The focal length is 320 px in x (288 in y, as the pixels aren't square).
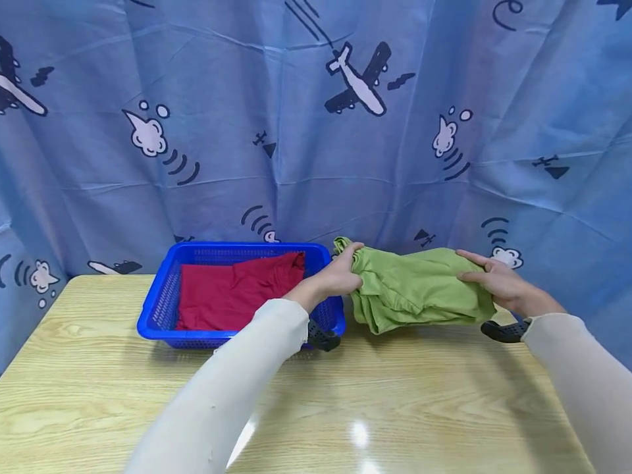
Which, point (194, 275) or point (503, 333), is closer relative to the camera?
point (503, 333)

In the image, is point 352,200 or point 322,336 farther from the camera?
point 352,200

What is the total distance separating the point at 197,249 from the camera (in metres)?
0.692

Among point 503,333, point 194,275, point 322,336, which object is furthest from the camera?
point 194,275

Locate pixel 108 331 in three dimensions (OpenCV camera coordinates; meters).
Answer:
(-0.415, 0.209, 0.592)

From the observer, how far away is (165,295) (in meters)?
0.591

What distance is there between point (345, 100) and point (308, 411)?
600mm

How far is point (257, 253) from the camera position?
721 millimetres

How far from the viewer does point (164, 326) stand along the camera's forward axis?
559 mm

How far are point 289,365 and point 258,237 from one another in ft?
1.018

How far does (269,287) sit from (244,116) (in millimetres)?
382

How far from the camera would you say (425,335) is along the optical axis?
2.206 ft

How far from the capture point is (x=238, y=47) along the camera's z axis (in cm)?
49.9

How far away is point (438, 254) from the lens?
64.4 centimetres

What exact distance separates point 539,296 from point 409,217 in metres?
0.321

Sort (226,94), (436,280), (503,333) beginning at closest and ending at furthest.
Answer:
(503,333) → (226,94) → (436,280)

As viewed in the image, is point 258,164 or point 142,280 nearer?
point 258,164

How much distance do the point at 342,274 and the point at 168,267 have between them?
1.189 feet

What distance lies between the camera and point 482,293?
1.927 feet

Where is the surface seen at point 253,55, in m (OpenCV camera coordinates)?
(-0.101, -0.324, 0.501)

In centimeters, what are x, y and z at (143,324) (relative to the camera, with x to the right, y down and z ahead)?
(-28.7, 16.1, 49.7)

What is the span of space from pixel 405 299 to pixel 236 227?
0.392 m

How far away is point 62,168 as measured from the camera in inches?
22.34
